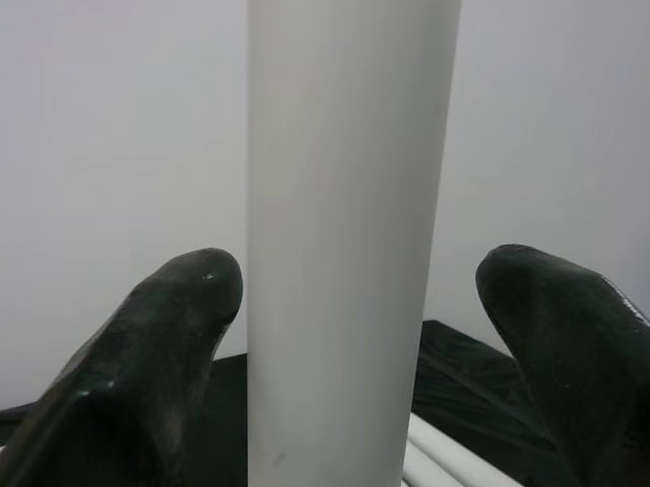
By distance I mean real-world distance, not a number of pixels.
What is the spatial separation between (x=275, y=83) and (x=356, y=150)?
0.068 feet

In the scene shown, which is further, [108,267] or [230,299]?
[108,267]

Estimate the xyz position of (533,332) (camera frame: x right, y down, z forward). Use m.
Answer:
(0.037, 0.017, 0.077)

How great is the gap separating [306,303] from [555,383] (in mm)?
47

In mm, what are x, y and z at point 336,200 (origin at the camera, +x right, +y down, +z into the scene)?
(0, -8, 77)

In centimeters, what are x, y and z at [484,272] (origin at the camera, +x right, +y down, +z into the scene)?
(3.4, 0.7, 9.3)

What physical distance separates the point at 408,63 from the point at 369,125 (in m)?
0.014

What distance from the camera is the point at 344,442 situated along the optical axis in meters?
0.089

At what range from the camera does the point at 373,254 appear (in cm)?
8.2

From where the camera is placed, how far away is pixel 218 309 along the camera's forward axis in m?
0.079

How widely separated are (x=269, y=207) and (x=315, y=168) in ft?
0.050

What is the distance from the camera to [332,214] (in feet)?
0.255

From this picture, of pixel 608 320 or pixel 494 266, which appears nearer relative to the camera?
pixel 608 320

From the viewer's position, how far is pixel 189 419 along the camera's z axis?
0.064m

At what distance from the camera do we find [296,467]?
0.088 meters

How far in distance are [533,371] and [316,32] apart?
74 millimetres

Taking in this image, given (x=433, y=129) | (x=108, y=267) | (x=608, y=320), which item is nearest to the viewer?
(x=608, y=320)

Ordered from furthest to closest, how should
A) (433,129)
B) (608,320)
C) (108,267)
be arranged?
1. (108,267)
2. (433,129)
3. (608,320)

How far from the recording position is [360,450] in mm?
91

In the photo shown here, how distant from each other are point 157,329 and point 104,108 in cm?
48.0

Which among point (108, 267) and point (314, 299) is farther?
point (108, 267)

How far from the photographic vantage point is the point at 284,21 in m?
0.075

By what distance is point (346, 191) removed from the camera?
76mm
